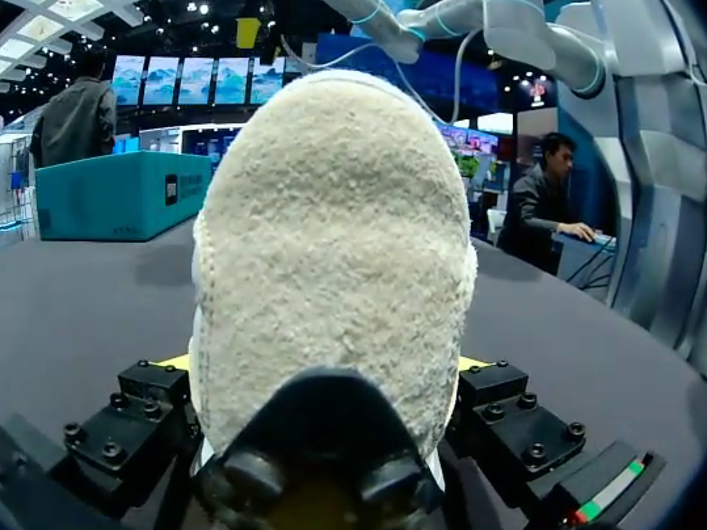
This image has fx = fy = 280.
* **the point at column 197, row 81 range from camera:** 377cm
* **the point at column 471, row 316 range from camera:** 22cm
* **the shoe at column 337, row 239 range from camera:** 5cm
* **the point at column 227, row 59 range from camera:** 376cm
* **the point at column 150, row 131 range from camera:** 381cm
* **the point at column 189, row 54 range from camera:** 344cm
